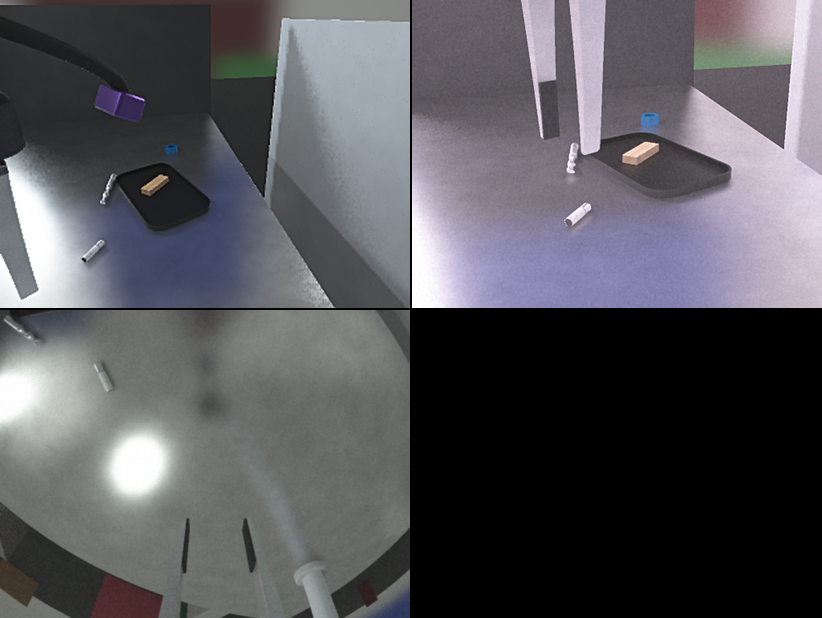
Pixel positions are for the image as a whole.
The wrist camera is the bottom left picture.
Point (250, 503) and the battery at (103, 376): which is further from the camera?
point (250, 503)
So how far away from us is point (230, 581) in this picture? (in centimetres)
44.9 cm
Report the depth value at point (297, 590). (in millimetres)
491 mm
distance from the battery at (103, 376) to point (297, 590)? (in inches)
26.9 in
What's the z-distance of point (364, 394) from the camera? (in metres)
0.245 m
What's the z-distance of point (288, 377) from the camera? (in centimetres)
24.4 cm
